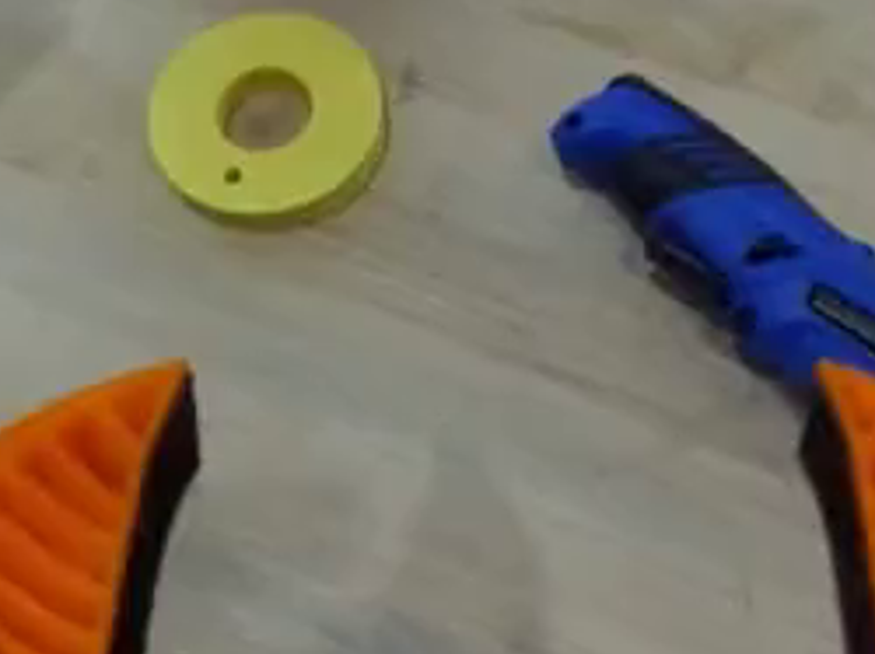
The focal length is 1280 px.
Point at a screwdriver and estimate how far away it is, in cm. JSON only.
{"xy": [782, 278], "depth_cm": 41.9}
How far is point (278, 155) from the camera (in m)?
0.473
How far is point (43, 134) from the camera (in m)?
0.501
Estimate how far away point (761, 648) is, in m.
0.412
